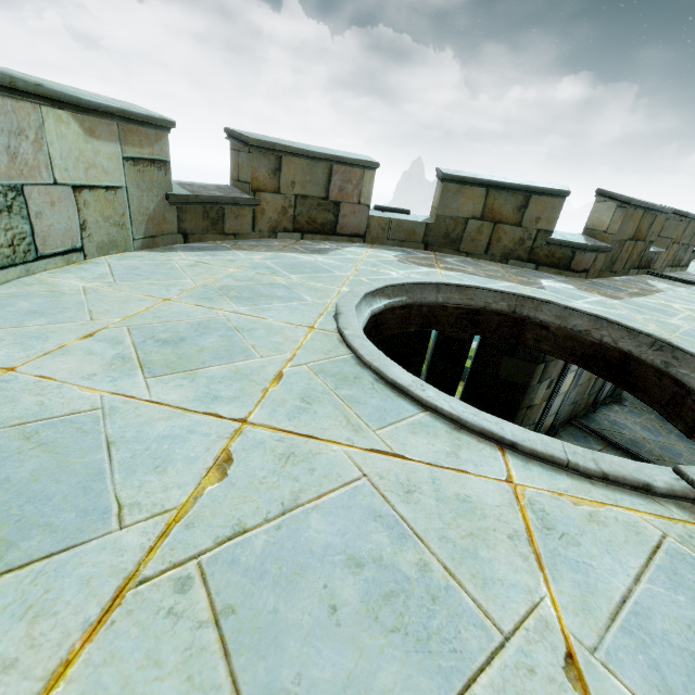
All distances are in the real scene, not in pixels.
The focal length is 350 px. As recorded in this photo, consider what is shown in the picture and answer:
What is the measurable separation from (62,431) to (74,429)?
0.04 metres

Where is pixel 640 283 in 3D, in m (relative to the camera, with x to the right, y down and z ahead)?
(5.89, -1.28, 7.00)

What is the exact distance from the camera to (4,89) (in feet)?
8.20

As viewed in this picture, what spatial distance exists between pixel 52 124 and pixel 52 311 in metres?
1.76

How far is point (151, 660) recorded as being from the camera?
82 cm

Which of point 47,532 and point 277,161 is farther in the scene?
point 277,161

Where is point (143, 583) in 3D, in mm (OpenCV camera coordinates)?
(-566, 657, 966)

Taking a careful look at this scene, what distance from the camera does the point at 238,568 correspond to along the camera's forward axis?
1.04 m

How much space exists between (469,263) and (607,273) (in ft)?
10.1

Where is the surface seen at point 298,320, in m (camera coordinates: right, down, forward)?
(-0.40, -0.22, 2.83)

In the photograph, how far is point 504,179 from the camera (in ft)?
21.5

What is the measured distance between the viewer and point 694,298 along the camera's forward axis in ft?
20.9

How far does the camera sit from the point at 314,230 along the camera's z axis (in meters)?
6.35

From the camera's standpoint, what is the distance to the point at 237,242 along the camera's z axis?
5281 mm

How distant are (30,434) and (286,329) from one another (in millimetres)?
1563

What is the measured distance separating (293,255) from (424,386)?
355 cm

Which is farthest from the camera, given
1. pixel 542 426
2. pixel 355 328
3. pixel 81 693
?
pixel 542 426

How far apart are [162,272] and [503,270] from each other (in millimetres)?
5417

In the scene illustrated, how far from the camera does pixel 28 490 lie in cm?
117

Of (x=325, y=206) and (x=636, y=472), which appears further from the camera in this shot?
(x=325, y=206)

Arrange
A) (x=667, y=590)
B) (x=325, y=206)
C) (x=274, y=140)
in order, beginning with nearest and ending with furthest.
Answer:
1. (x=667, y=590)
2. (x=274, y=140)
3. (x=325, y=206)

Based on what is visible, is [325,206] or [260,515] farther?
[325,206]

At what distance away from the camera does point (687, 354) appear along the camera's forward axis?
336cm
